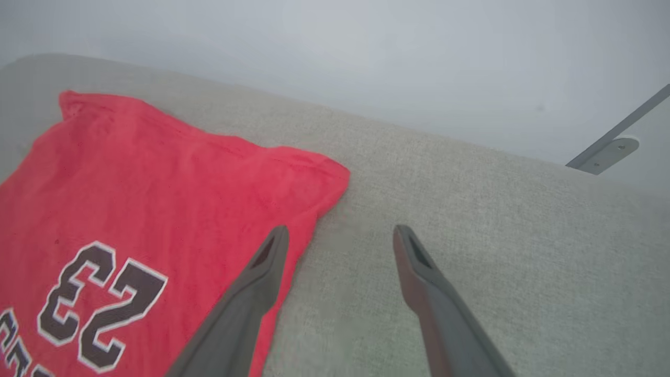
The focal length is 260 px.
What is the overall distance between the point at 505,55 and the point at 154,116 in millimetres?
420

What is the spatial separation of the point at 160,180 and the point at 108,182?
0.055m

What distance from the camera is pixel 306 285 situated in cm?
20.5

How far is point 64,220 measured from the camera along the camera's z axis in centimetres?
23.5

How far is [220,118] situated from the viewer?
30.1 centimetres

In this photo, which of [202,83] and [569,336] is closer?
[569,336]

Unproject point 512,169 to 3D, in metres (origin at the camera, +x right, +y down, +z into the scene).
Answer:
(0.186, -0.019, 0.268)

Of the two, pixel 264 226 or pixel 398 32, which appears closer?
pixel 264 226

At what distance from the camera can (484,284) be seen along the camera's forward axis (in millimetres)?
207

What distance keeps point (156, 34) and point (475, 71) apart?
20.38 inches

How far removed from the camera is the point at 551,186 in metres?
0.257

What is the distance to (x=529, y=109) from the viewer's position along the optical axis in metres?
0.364

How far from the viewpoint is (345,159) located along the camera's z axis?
10.54 inches

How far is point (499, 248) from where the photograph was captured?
22.2cm

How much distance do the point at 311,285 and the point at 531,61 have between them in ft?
1.193

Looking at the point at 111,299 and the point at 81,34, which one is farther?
the point at 81,34

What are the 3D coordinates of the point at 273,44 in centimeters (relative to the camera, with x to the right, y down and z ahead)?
(-9.3, -21.7, 39.1)
